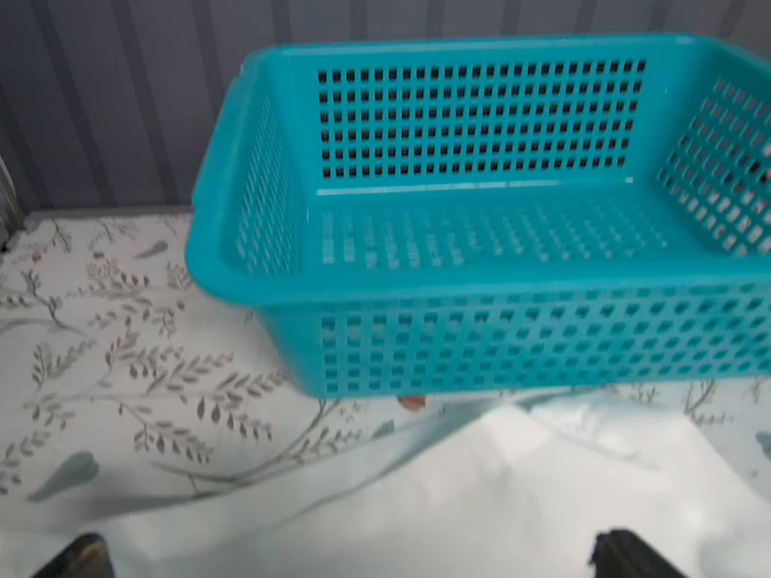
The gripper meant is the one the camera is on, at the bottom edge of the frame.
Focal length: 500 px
required lateral move for the white shorts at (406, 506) = Right
the teal basket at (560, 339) horizontal side vs hand = Right
the teal basket depth value = 225 mm
TCP to the white shorts along tool axis = 91 mm
